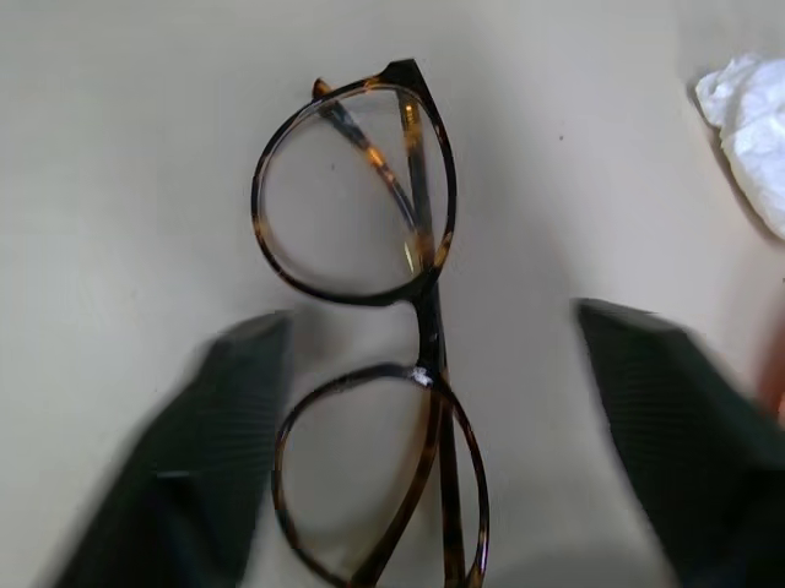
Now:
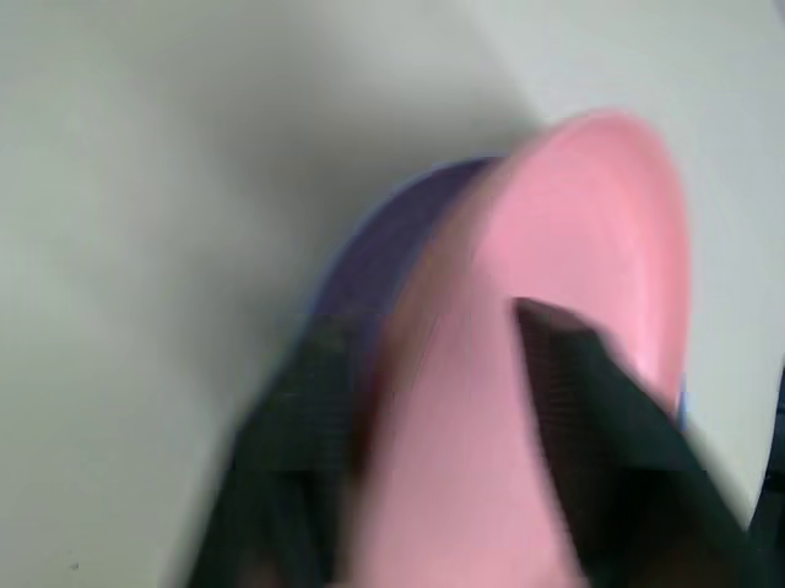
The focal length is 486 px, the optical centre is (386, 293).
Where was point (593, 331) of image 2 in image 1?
on the gripper
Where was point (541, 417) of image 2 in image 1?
on the gripper
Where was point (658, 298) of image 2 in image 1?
out of view
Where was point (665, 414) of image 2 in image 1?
on the gripper
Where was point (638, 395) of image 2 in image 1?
on the gripper
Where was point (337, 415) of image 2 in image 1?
on the gripper
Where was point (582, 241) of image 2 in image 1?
out of view
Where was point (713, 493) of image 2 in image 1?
on the gripper
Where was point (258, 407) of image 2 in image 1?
on the gripper
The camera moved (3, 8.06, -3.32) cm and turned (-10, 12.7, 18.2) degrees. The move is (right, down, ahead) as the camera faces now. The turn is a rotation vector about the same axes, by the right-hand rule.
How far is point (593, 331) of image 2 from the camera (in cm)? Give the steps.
Match in image 1: it moves with the camera, so can't triangulate
Depth by eye ≈ 7.7 cm
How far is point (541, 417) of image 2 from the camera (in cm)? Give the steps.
Match in image 1: it moves with the camera, so can't triangulate
Depth by eye ≈ 8.3 cm
